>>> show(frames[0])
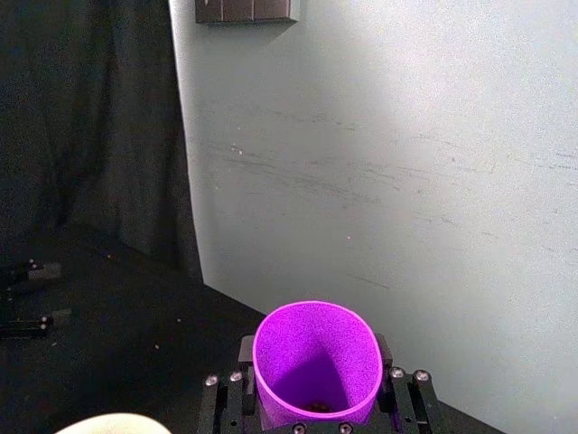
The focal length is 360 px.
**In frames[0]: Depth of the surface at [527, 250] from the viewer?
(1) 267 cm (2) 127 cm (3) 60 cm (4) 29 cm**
(3) 60 cm

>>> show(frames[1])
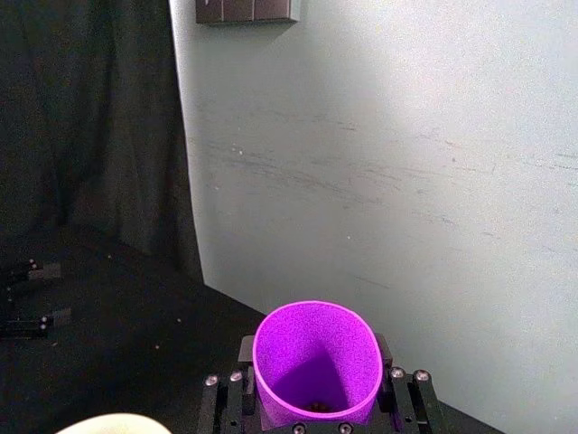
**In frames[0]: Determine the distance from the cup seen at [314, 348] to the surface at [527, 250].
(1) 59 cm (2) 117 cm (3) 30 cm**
(1) 59 cm

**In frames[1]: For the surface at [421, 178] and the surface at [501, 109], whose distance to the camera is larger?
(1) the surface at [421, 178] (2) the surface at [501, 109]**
(1) the surface at [421, 178]

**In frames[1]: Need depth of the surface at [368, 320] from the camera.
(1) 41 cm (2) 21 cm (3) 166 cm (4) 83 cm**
(4) 83 cm

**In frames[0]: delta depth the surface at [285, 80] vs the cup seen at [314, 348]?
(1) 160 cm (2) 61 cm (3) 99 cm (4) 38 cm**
(2) 61 cm

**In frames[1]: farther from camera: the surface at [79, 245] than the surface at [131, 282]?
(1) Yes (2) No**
(1) Yes

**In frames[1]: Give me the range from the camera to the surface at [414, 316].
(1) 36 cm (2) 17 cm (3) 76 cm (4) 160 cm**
(3) 76 cm

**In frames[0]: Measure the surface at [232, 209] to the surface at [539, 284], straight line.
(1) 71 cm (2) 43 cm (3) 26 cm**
(1) 71 cm

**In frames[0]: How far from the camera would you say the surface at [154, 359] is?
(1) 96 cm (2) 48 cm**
(2) 48 cm

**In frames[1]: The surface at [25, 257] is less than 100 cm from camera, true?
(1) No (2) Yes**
(2) Yes

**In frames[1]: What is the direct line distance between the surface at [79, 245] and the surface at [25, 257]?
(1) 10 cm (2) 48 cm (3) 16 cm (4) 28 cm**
(1) 10 cm

